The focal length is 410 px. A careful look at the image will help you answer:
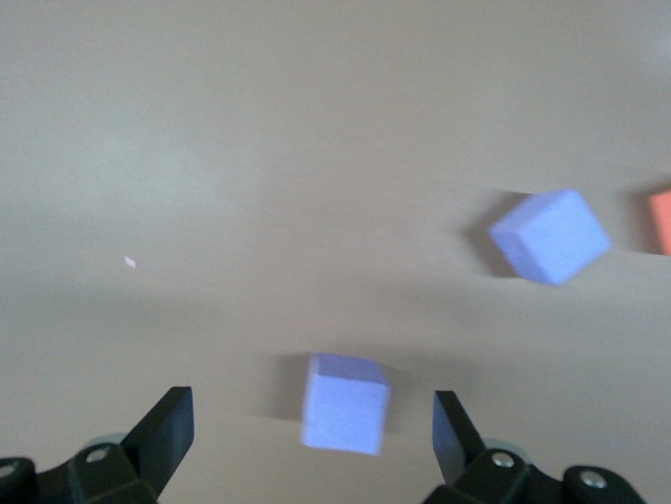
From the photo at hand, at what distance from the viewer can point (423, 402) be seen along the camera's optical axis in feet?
1.293

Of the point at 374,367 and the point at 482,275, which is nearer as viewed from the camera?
the point at 374,367

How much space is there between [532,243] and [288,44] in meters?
0.276

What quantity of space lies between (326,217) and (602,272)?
0.280 m

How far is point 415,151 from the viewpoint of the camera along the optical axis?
1.256 ft

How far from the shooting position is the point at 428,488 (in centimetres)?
39.8

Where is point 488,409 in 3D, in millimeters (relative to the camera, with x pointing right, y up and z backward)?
(151, -156, -398)

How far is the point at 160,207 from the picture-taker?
369mm

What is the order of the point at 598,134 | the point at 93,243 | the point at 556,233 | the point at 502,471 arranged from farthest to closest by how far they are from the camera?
1. the point at 598,134
2. the point at 93,243
3. the point at 556,233
4. the point at 502,471

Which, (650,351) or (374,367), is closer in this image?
(374,367)

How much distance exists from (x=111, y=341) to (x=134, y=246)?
0.090 meters

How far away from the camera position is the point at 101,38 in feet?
1.179

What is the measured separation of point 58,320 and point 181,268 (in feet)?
0.393

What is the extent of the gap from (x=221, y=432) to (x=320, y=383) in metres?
0.129

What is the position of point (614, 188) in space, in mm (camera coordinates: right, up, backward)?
(275, 63, -397)

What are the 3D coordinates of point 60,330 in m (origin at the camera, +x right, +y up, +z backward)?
(-0.249, -0.071, -0.368)

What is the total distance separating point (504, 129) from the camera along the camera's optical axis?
38.7 centimetres

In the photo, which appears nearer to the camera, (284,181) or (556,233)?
(556,233)

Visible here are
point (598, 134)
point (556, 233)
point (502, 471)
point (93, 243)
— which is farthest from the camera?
point (598, 134)

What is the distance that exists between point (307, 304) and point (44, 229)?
0.243 metres

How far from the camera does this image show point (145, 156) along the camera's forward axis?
0.367 metres

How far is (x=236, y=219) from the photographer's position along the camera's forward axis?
375 millimetres

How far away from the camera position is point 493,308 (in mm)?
395
